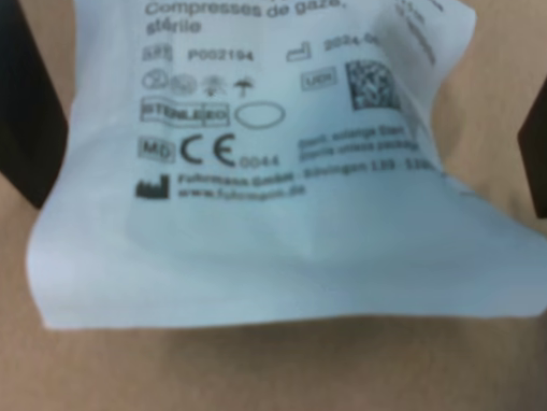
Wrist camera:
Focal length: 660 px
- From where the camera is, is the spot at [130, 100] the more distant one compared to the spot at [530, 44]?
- No
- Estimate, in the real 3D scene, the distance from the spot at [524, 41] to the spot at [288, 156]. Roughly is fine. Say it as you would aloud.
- Nine centimetres
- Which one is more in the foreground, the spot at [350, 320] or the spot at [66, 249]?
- The spot at [66, 249]
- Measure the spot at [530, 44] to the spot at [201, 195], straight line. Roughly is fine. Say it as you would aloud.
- Ten centimetres
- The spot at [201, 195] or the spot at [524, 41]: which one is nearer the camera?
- The spot at [201, 195]
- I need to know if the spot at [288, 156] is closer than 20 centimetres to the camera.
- Yes
